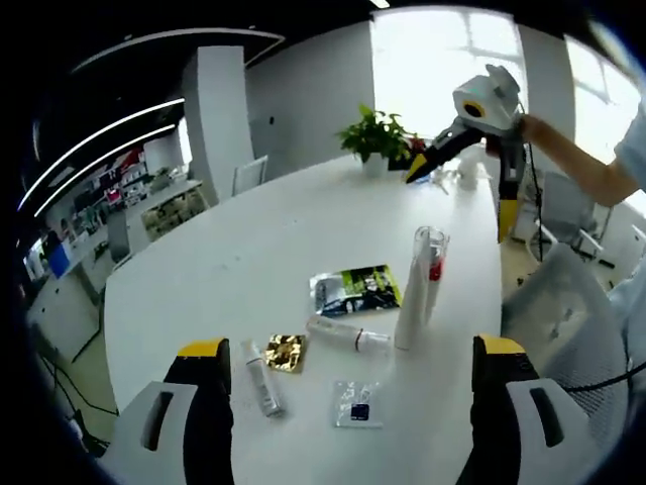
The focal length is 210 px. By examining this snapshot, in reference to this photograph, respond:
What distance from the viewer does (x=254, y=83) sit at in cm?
236.5

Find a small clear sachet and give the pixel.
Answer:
(358, 402)

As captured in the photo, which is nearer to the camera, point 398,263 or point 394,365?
point 394,365

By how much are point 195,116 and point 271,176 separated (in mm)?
1608

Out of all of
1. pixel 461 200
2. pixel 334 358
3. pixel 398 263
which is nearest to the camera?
pixel 334 358

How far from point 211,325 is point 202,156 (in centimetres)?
258.4

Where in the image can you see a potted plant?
(375, 131)

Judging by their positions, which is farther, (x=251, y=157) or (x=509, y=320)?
(x=251, y=157)

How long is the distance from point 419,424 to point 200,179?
3112 millimetres

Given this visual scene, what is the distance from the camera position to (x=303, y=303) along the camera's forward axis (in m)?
0.370

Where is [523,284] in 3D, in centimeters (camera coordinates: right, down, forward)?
(31.5, 6.2, 27.5)

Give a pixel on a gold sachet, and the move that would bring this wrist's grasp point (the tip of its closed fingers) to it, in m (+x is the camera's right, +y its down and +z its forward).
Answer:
[285, 352], offset (-0.086, 0.103, 0.159)

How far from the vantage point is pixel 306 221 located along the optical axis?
2.128ft

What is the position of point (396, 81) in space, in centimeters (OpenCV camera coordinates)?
(55.9, -182.2, 174.8)

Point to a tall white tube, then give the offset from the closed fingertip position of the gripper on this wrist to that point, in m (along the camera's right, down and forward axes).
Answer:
(411, 303), offset (0.067, 0.002, 0.071)

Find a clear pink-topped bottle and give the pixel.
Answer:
(435, 265)

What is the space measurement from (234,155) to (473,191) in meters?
2.639

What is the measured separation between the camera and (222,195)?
2322 mm

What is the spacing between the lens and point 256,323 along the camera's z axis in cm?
33.2

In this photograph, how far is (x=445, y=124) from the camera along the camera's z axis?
1779mm

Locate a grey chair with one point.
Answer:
(565,313)

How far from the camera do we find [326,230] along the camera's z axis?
0.590 meters

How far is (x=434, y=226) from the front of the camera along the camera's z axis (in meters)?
0.569
